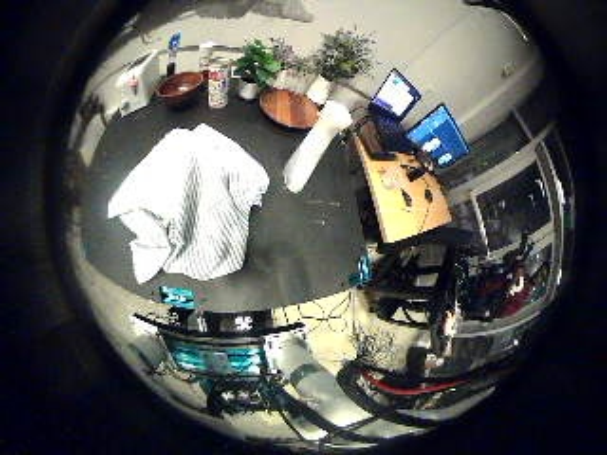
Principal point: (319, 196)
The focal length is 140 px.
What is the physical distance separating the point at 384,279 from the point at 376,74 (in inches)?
62.11

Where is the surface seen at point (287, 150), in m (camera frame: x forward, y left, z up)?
(0.476, 0.123, 0.144)

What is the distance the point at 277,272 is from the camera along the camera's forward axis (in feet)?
1.025

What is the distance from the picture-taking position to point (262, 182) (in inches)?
12.61

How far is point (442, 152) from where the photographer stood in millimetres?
1069

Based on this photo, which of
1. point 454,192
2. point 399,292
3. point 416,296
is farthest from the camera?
point 454,192

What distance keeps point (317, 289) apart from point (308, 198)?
26.4 centimetres

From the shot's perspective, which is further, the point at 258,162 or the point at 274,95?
the point at 274,95

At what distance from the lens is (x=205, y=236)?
24.6 centimetres

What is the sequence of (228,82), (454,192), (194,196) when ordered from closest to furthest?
(194,196) < (228,82) < (454,192)

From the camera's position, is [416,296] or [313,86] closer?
[313,86]

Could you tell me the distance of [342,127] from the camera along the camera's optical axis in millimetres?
239

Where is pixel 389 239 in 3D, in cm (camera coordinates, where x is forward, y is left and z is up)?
(55.4, -28.2, -20.1)

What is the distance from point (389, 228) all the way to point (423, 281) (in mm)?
1873

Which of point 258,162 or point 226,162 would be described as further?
point 258,162

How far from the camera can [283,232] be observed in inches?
14.20

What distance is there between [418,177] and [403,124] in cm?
48.0

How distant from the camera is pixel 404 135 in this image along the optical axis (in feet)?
2.686

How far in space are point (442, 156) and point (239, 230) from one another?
1.656 meters

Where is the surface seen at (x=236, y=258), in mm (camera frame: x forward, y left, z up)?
(264, 189, -145)

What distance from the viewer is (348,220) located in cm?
47.9

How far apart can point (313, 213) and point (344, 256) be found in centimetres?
16.5

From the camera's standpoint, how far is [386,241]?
0.552m
